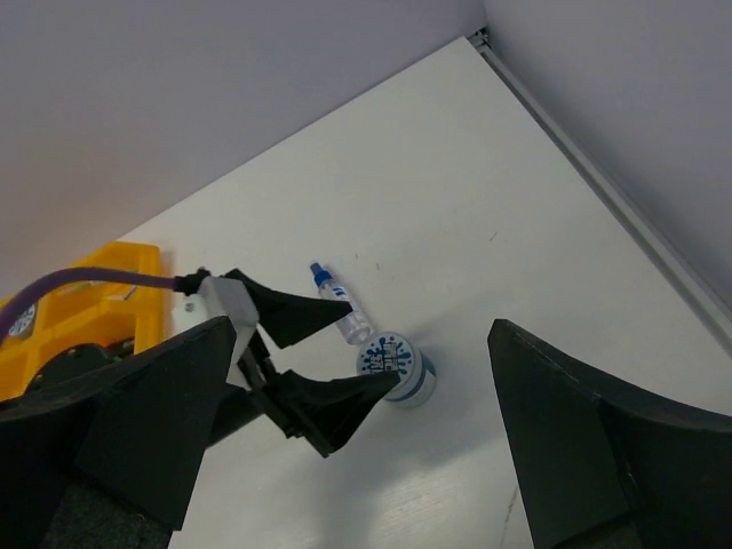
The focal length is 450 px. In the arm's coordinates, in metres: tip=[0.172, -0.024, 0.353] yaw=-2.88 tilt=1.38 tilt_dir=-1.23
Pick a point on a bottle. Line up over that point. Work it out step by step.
Bottle: pixel (355, 326)
Where the gripper would land: (514, 450)
Offset right in the picture ≈ -0.159 m
Offset up in the picture ≈ 0.140 m
Picture right, in the arm's axes = (cos(yaw), sin(yaw)) = (cos(-2.88), sin(-2.88)) = (-0.966, -0.259)
Picture up, in the arm's axes = (-sin(yaw), cos(yaw)) = (0.259, -0.966)
Move = offset right · picture right + offset up · picture up = -0.159 · (-0.966, -0.259) + 0.140 · (0.259, -0.966) = (0.190, -0.094) m
Goal = tip + move = (0.172, -0.024) + (0.190, -0.094) = (0.362, -0.118) m
Length of the move = √(0.190² + (-0.094)²) = 0.212 m
Lined up before moving (within 0.02 m)? 0.212 ≥ 0.02, so no
